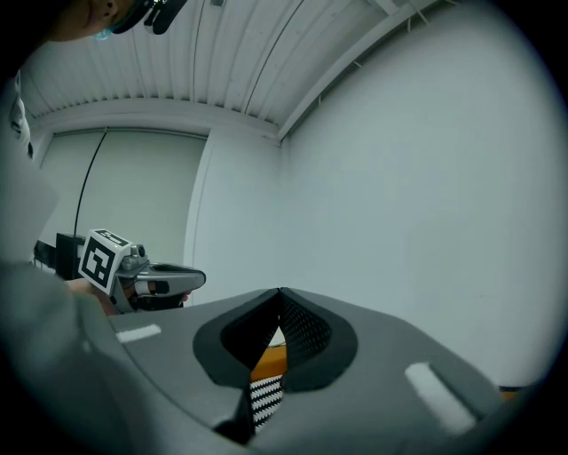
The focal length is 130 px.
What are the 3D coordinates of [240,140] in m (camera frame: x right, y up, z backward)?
(-0.606, 1.153, -1.620)

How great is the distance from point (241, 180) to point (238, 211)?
0.391m

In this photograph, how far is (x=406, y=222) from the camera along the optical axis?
558mm

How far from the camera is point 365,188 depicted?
797mm

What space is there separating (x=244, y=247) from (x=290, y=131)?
1.795 m

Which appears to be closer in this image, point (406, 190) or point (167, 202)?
point (406, 190)

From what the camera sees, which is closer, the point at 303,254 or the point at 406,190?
the point at 406,190

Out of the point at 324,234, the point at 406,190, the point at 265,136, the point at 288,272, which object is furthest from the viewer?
the point at 265,136

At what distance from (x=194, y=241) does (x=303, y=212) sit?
4.001 feet

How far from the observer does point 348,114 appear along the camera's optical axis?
2.964ft

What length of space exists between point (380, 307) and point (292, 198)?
1320 mm

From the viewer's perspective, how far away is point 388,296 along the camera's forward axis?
58.7 cm

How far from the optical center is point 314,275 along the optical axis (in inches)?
43.94

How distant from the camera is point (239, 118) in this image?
1.517 meters

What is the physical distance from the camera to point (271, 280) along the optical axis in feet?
5.384

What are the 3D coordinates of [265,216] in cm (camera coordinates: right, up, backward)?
(-23.4, 10.6, -169.1)

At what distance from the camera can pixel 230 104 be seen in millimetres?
1374

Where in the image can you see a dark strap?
[243, 419]
